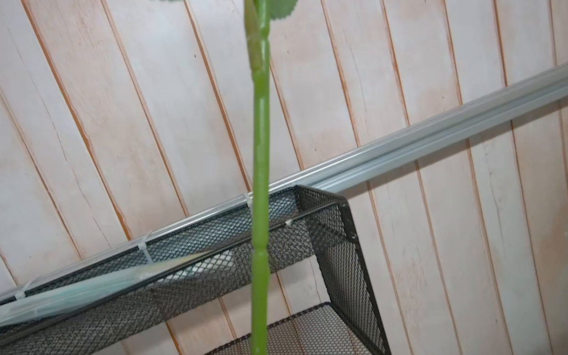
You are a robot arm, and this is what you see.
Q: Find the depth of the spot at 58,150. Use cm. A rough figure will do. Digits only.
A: 29
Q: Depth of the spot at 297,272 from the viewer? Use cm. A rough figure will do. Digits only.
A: 36
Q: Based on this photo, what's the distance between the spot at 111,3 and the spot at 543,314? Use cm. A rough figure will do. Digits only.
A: 66
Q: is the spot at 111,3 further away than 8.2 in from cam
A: Yes.
